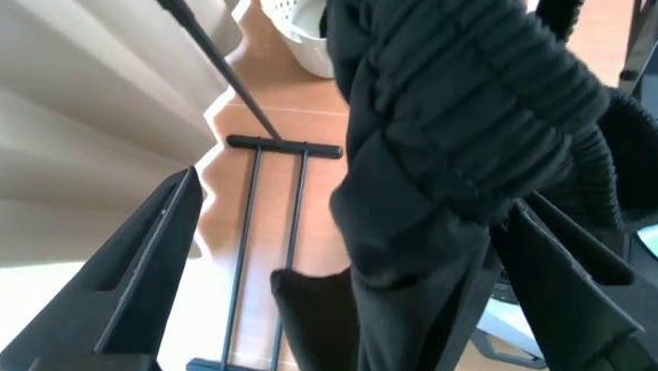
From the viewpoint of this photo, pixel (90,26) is 70.8 cm away.
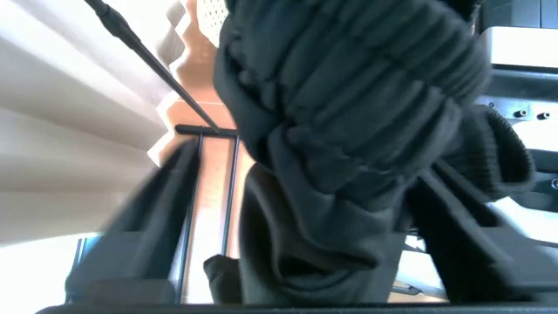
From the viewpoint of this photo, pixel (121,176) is 93.2 cm away.
